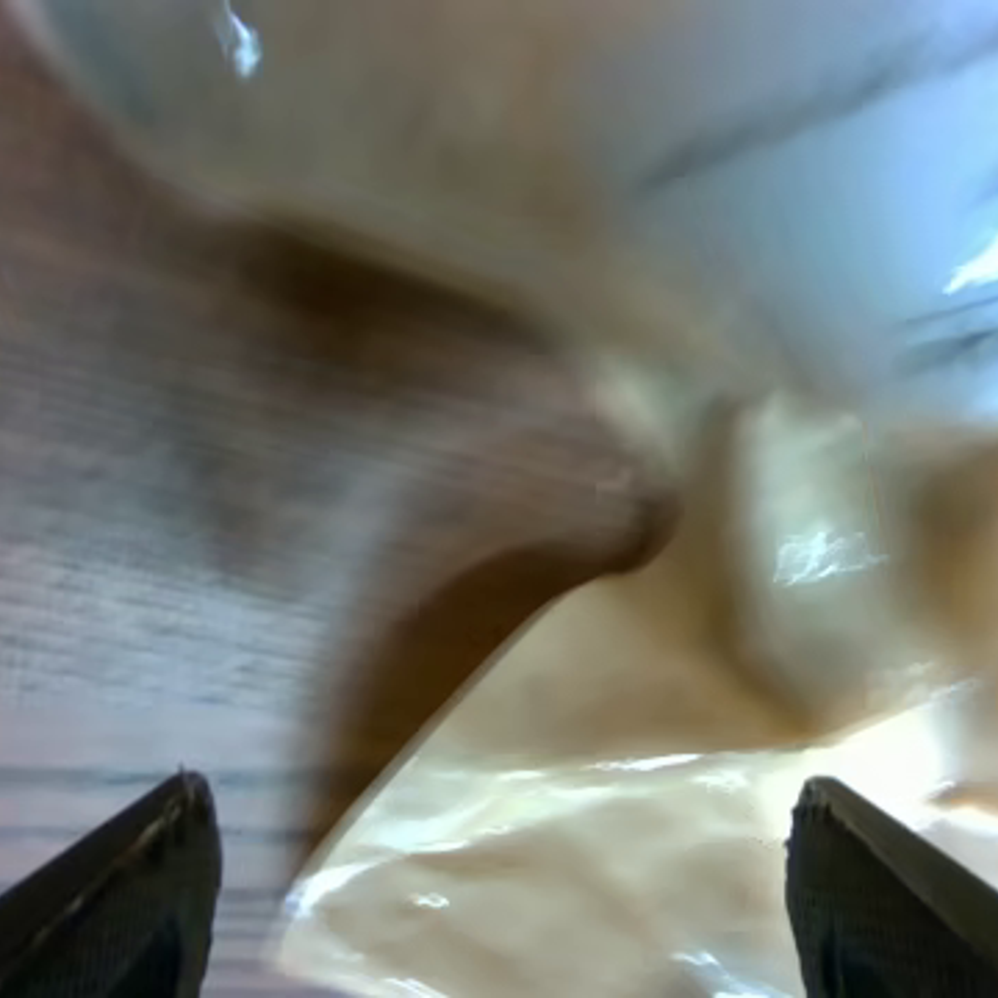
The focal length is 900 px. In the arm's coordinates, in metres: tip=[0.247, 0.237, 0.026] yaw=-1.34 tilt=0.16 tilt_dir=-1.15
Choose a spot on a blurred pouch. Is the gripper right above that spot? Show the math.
Blurred pouch: at (727, 697)
Where the gripper would land: (460, 644)
Gap right in the image ≈ 0.039 m
Gap up in the image ≈ -0.009 m
Image right, in the arm's axes = (cos(yaw), sin(yaw)) = (cos(-1.34), sin(-1.34)) = (0.229, -0.973)
Image up, in the arm's axes = (-sin(yaw), cos(yaw)) = (0.973, 0.229)
Move = gap right * image right + gap up * image up = 0.039 * (0.229, -0.973) + (-0.009) * (0.973, 0.229) = (0.000, -0.040) m
Target = tip + move = (0.247, 0.237) + (0.000, -0.040) = (0.247, 0.197) m
Distance to move = sqrt(0.000^2 + (-0.040)^2) = 0.040 m
Lined up (within 0.02 m)? 0.040 >= 0.02, so no
